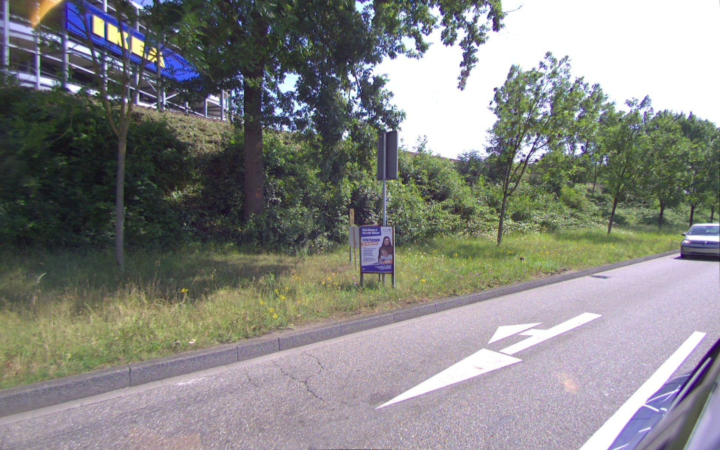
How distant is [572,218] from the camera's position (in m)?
25.0

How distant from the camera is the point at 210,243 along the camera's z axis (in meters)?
10.6

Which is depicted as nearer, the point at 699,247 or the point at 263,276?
the point at 263,276

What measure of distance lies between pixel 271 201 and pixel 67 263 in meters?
7.29

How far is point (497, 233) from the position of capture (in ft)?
57.2

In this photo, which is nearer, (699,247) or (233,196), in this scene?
(233,196)

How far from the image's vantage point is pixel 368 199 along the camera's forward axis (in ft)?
48.5

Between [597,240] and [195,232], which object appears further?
[597,240]

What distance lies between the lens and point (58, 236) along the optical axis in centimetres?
816

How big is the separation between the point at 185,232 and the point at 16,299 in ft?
20.4

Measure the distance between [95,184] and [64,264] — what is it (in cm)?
358

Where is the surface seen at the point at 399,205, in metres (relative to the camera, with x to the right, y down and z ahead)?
(2.04, -0.66, 17.16)

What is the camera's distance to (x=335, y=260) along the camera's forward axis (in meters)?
10.9

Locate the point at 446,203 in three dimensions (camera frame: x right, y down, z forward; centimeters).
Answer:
(464, -86, 1905)

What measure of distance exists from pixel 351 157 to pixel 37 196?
7.52m

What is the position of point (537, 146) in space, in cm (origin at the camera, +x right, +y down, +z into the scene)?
(824, -325, 1681)

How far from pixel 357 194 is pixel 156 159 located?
736 centimetres

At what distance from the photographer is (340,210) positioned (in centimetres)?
1409

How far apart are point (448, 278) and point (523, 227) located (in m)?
14.9

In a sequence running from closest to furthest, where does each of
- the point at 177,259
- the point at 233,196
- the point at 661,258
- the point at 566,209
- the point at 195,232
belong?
the point at 177,259
the point at 195,232
the point at 233,196
the point at 661,258
the point at 566,209

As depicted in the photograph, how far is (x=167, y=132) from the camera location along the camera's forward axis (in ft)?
56.2

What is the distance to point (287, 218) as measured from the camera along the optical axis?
12.9 metres

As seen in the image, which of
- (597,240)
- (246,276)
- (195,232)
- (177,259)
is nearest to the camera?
(246,276)
